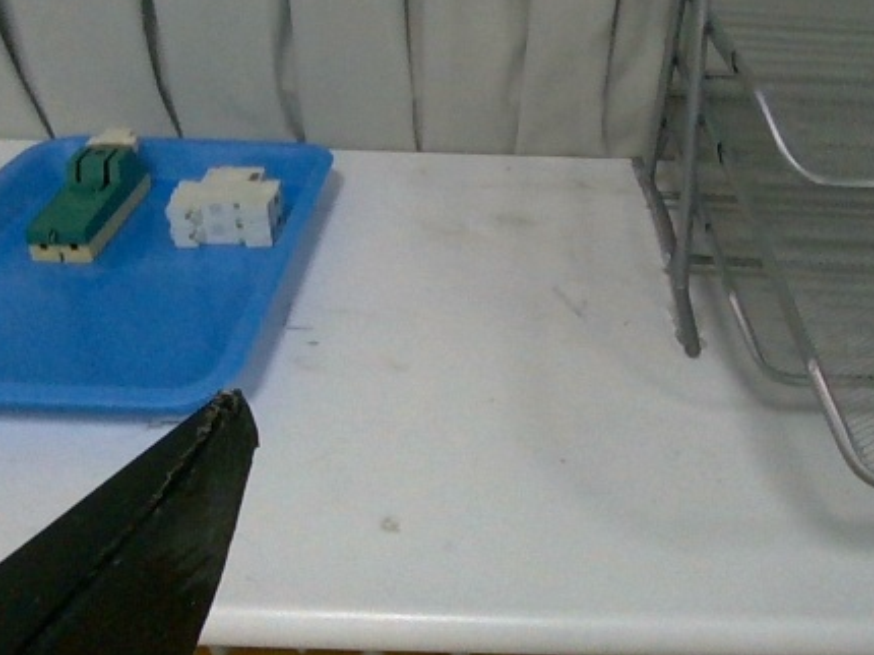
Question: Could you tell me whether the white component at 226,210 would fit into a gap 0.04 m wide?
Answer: no

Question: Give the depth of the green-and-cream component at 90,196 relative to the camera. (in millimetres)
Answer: roughly 639 mm

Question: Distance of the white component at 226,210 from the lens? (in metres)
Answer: roughly 0.618 m

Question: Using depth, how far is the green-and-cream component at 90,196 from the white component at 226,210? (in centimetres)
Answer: roughly 11.8 cm

